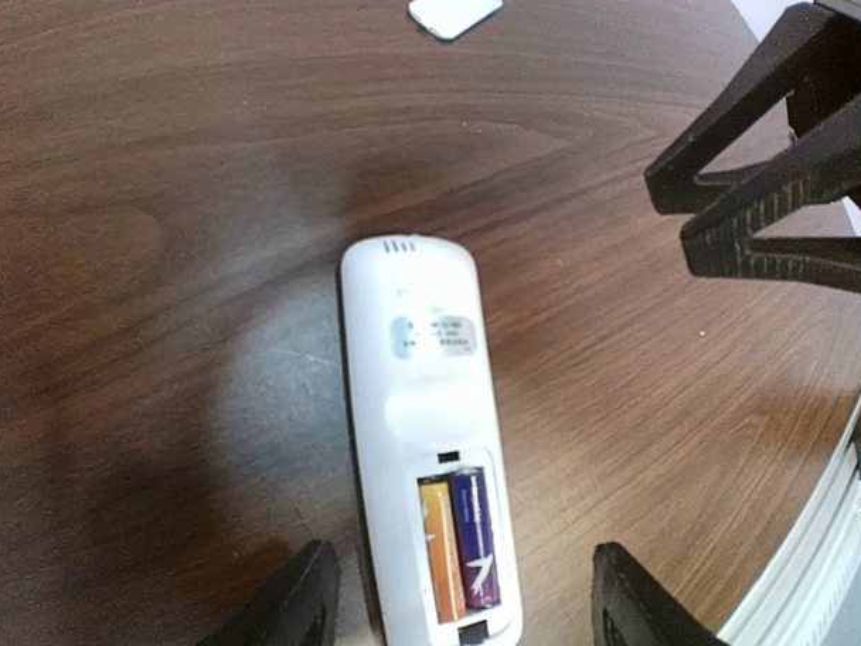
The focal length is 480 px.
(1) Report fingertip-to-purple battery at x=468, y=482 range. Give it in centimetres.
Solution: 4 centimetres.
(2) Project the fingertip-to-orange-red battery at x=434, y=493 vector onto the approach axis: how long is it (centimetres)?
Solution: 3 centimetres.
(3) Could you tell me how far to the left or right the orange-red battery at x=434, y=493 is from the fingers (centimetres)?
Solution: Left: 1 centimetre.
